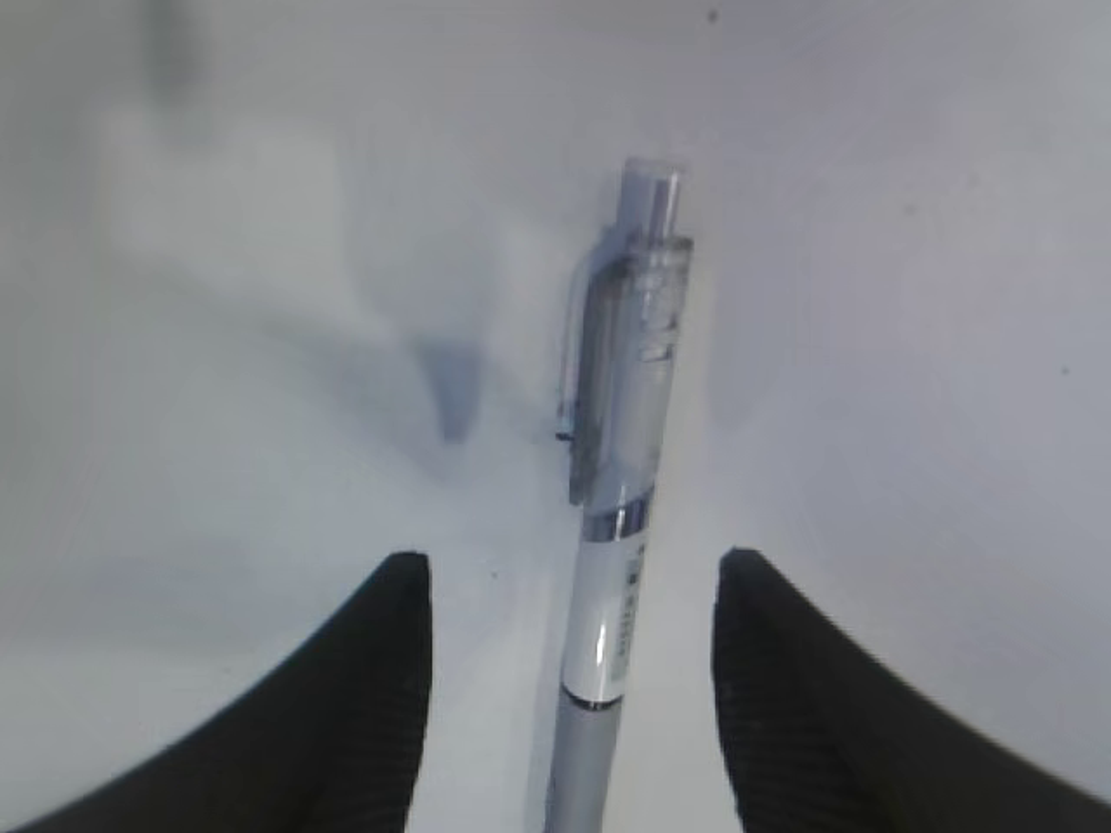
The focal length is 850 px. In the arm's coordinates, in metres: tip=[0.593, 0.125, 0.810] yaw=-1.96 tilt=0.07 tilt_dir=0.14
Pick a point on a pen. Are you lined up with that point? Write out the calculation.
Pen: pixel (634, 299)
Going straight down, the gripper lands at: (576, 528)
Error right in the picture: about 0.008 m
Error up in the picture: about 0.040 m
Picture right, in the arm's axes = (cos(yaw), sin(yaw)) = (cos(-1.96), sin(-1.96)) = (-0.379, -0.925)
Picture up, in the arm's axes = (-sin(yaw), cos(yaw)) = (0.925, -0.379)
Move = error right * picture right + error up * picture up = 0.008 * (-0.379, -0.925) + 0.040 * (0.925, -0.379) = (0.034, -0.023) m
Target = tip + move = (0.593, 0.125) + (0.034, -0.023) = (0.627, 0.102) m
Distance to move = sqrt(0.034^2 + (-0.023)^2) = 0.041 m
Lined up (within 0.02 m)? 0.041 >= 0.02, so no
